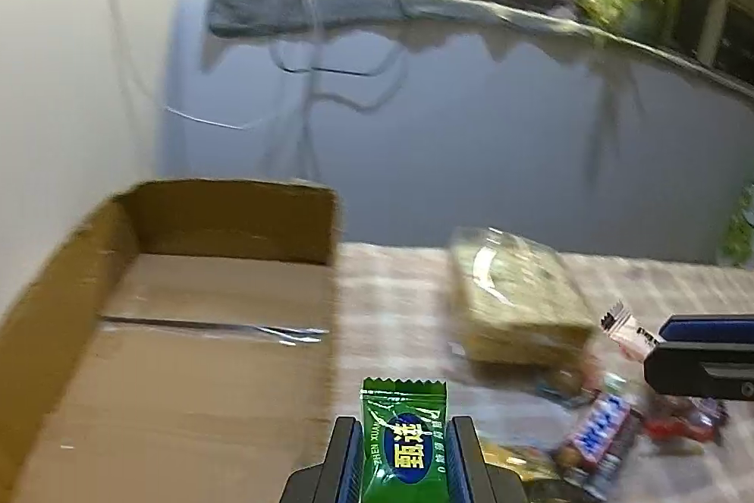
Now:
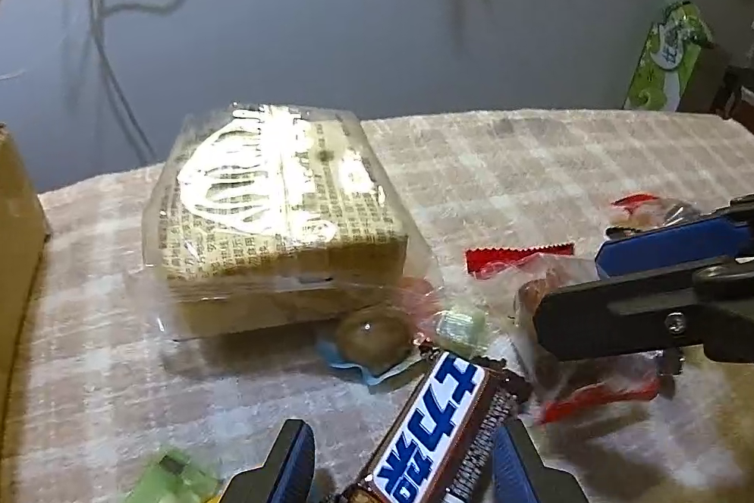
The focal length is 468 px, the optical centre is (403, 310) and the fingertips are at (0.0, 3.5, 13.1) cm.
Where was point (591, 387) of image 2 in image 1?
[676, 421]
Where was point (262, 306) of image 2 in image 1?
[520, 350]
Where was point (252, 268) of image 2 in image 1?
[524, 327]
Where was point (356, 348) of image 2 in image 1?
[561, 383]
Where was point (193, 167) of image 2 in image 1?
[481, 262]
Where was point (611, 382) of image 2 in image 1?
[691, 422]
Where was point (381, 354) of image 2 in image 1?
[574, 389]
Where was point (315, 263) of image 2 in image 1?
[555, 332]
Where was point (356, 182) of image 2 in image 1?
[567, 293]
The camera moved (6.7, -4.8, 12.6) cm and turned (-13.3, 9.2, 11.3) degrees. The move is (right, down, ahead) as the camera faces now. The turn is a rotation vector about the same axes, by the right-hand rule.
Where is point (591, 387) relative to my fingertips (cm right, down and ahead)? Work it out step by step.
Same point in image 1: (676, 421)
Lens distortion: noticeable, but triangulation still works here
Corrected for the turn = (676, 421) rotated by (13.3, -9.2, -11.3) degrees = (585, 263)
Disparity in y = 263 - 387 = -124 px
Pixels from centre = 263 - 310 = -47 px
Depth = (focal length * move down - pixels from centre * move ahead) / disparity = (468 * (-4.8) - (-47) * 12.6) / (-124) = (-2246.4 - (-592.2)) / (-124) = -1654.2 / (-124) = 13.3 cm
Right of the camera ~ 5.8 cm
Down from the camera ~ 2.4 cm
From the fingertips = (right, down, depth) - fingertips = (5.8, 2.4, 13.3) - (0.0, 3.5, 13.1) = (5.8, -1.1, 0.2) cm
Is that point where the fingertips would close? no
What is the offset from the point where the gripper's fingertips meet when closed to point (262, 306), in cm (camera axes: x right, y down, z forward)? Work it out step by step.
Same point in image 1: (520, 350)
Lens distortion: small
Corrected for the turn = (520, 350) rotated by (13.3, -9.2, -11.3) degrees = (438, 225)
Disparity in x = 438 - 262 = 176 px
Pixels from centre = 438 - 403 = 35 px
Depth = (focal length * move right - pixels from centre * move ahead) / disparity = (468 * 6.7 - 35 * 12.6) / 176 = (3135.6 - 441) / 176 = 2694.6 / 176 = 15.3 cm
Right of the camera ~ -4.8 cm
Down from the camera ~ -0.1 cm
From the fingertips = (right, down, depth) - fingertips = (-4.8, -0.1, 15.3) - (0.0, 3.5, 13.1) = (-4.8, -3.6, 2.2) cm
Is that point where the fingertips would close? no
